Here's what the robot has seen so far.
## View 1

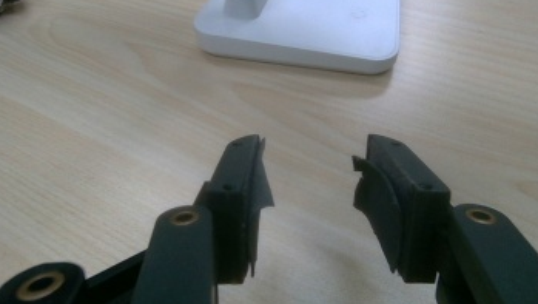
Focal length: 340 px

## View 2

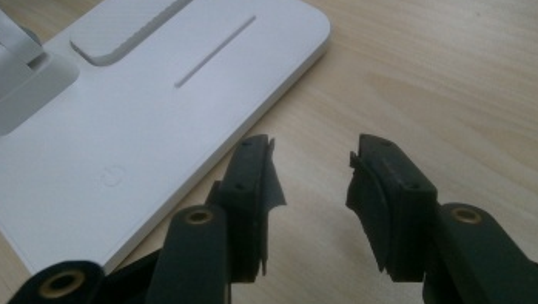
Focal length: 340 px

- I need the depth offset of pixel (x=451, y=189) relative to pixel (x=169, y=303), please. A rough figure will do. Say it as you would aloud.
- eight centimetres
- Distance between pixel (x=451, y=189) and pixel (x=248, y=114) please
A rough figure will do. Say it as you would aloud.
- nine centimetres
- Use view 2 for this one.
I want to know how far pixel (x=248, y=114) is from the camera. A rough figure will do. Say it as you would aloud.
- fifteen centimetres
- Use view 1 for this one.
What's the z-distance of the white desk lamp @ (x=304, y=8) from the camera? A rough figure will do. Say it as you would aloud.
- twenty-one centimetres
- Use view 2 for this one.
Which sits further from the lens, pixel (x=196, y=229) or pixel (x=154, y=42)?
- pixel (x=154, y=42)
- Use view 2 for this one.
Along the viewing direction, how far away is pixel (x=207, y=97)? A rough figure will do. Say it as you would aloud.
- sixteen centimetres
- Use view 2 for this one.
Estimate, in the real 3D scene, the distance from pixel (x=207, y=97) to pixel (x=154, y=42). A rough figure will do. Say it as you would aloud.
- five centimetres
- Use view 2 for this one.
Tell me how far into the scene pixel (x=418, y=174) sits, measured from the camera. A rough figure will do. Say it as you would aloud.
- eight centimetres
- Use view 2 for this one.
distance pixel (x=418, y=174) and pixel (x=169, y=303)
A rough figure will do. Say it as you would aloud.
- six centimetres
